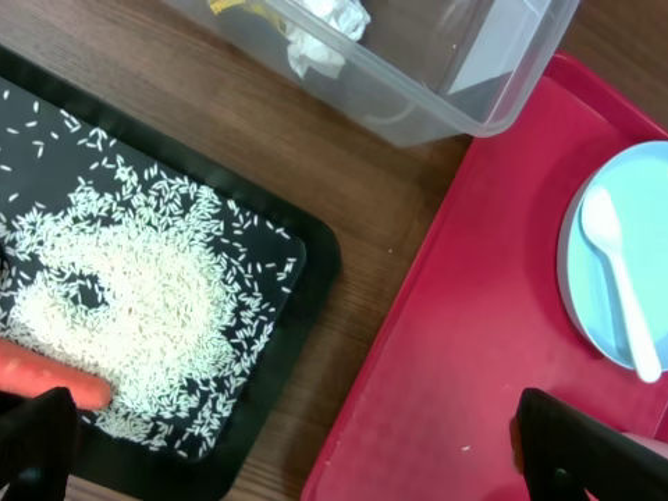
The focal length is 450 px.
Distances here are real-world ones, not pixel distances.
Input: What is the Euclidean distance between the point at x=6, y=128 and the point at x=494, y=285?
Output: Roughly 0.346 m.
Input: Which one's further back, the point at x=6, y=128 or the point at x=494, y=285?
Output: The point at x=494, y=285 lies farther out.
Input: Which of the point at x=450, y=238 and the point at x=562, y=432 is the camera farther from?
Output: The point at x=450, y=238, by depth.
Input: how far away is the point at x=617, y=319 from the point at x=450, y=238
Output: Straight line: 0.169 m.
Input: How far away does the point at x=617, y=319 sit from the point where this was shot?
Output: Looks like 0.390 m.
